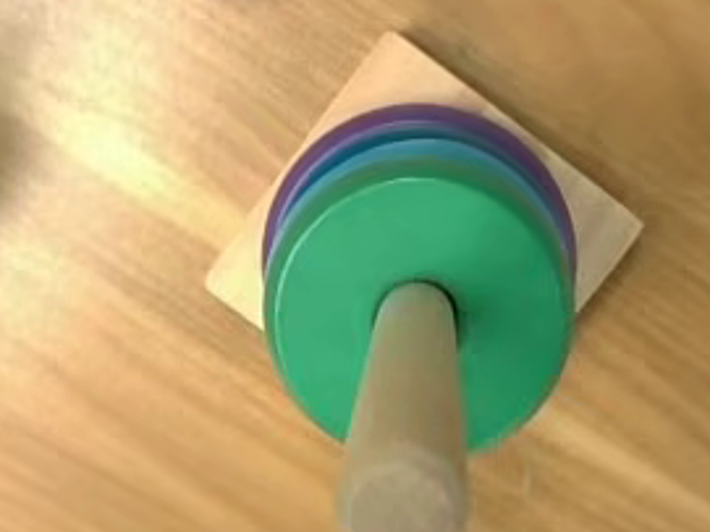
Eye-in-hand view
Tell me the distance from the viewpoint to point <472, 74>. Point <472, 74> appears at a camera distance of 10.8 in.
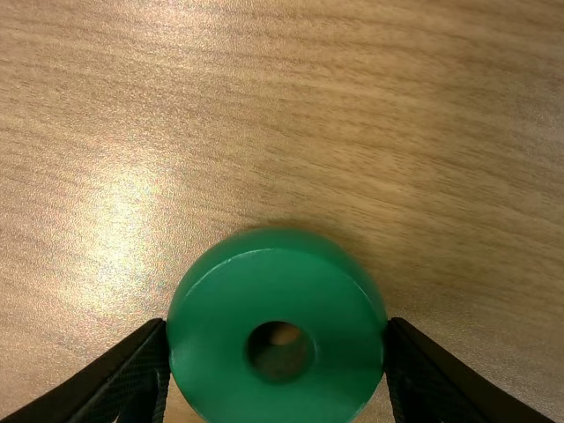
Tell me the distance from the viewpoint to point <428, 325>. Point <428, 325> appears at a camera distance of 4.0 in.
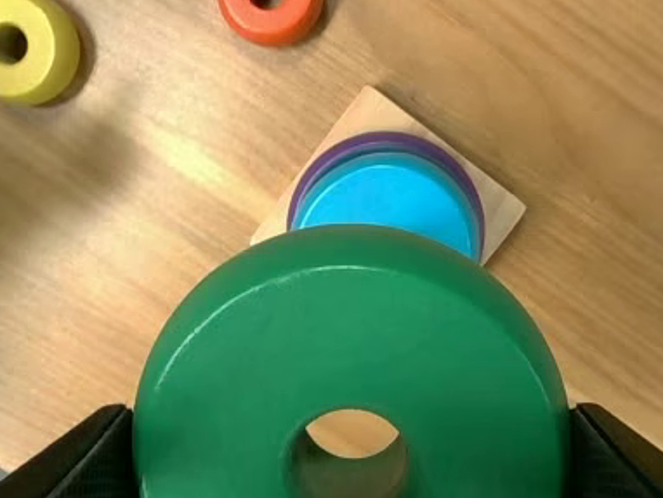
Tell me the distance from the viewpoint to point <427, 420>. Point <427, 420> appears at a camera distance of 3.3 in.
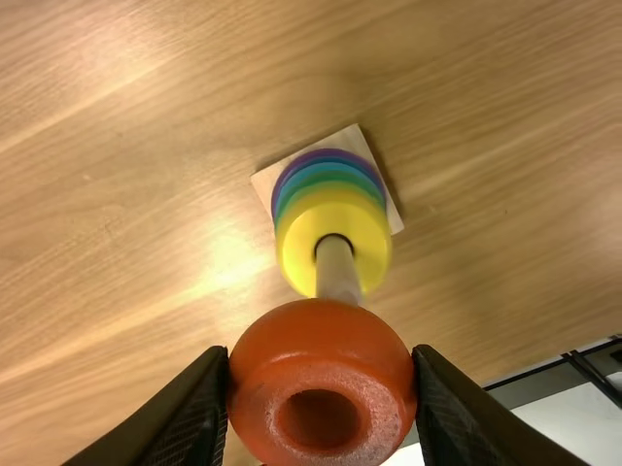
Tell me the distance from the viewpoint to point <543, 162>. Point <543, 162> appears at a camera distance of 11.1 in.
